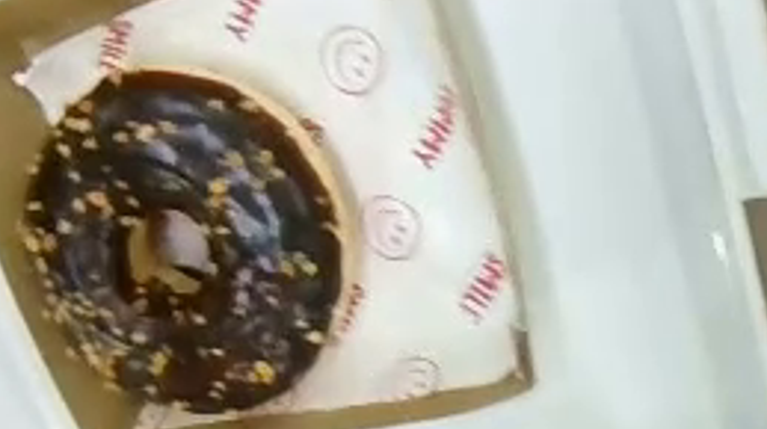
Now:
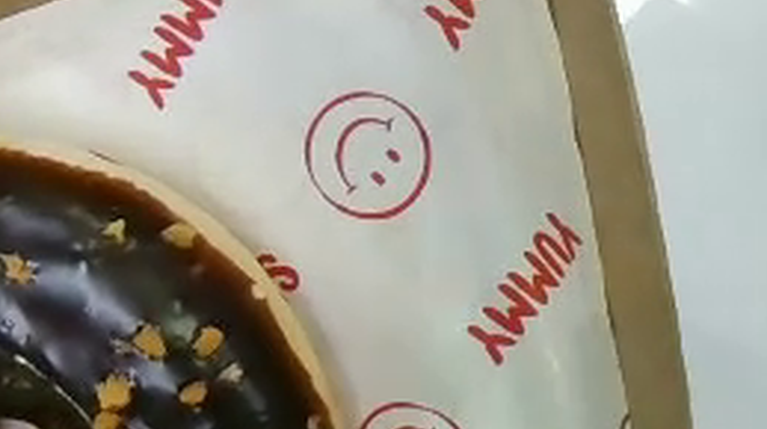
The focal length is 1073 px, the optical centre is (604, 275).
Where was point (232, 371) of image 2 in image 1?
[279, 172]
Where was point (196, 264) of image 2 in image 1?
[258, 120]
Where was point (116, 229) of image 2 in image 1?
[219, 104]
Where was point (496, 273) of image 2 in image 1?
[423, 120]
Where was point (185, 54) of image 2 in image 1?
[253, 13]
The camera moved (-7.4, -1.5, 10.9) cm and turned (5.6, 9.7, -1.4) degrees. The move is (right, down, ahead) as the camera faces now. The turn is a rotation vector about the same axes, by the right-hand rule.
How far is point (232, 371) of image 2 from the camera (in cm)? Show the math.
Match in image 1: (279, 172)
Lens distortion: too large to triangulate
Depth by eye ≈ 12.7 cm
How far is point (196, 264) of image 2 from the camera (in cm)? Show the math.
Match in image 1: (258, 120)
Lens distortion: too large to triangulate
Depth by eye ≈ 12.7 cm
